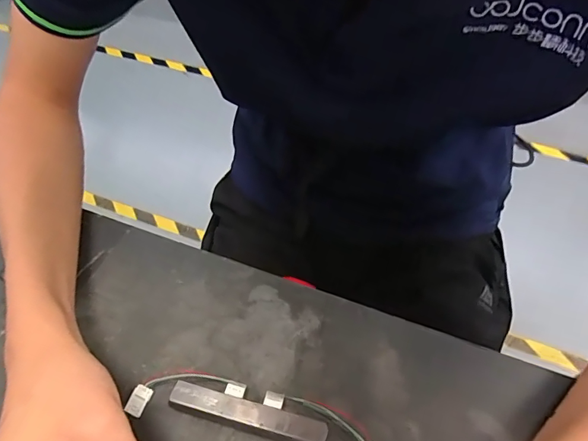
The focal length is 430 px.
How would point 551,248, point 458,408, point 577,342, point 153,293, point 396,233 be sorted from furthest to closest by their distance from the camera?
point 551,248, point 577,342, point 396,233, point 153,293, point 458,408

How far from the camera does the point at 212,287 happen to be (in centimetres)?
32.8

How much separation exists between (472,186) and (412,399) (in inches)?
10.78

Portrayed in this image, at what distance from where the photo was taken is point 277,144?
49.4 cm

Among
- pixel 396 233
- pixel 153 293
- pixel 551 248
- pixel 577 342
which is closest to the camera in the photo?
pixel 153 293

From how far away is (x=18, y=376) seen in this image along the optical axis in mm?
226

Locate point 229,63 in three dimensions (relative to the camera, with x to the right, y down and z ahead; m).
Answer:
(-0.056, -0.138, 0.382)

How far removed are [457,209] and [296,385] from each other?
0.28 m

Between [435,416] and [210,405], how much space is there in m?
0.14

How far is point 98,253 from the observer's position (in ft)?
1.14

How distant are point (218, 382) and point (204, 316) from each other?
0.05 meters

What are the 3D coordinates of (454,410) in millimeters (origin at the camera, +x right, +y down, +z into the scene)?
(100, 119, 273)

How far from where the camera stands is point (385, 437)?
0.26m

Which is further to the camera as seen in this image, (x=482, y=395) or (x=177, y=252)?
(x=177, y=252)

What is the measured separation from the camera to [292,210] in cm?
49.0

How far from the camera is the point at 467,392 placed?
28.1 cm

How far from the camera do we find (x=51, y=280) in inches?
10.58

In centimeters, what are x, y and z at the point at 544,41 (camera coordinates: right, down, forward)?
(15.3, -10.9, 27.0)

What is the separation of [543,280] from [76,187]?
0.60m

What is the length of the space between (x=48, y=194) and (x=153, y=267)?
0.09 m

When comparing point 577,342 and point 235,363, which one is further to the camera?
point 577,342

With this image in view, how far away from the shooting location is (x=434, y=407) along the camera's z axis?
273mm
